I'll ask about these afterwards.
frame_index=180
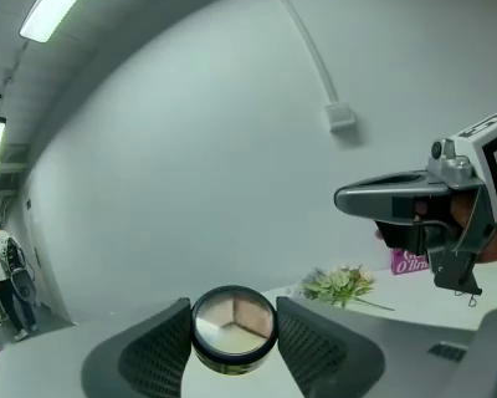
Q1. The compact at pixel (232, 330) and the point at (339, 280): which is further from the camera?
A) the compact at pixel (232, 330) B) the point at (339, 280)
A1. B)

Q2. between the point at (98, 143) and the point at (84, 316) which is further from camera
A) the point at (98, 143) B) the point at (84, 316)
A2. B)

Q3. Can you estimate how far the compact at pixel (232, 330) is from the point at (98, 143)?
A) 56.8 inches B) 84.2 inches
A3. A)

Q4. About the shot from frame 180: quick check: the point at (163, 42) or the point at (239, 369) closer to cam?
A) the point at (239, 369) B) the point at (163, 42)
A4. A)

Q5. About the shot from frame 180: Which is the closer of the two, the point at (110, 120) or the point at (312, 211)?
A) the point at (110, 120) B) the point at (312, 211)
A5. B)

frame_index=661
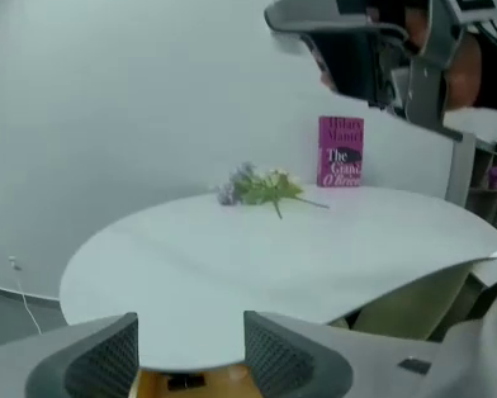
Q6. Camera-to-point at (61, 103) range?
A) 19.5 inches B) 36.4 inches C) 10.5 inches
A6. A)

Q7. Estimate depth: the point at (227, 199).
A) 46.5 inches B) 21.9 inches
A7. B)

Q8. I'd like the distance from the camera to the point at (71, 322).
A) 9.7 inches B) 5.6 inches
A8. B)

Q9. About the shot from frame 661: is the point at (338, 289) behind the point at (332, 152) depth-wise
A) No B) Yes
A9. A)

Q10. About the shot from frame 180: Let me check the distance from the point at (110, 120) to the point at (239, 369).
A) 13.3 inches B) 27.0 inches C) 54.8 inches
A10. C)

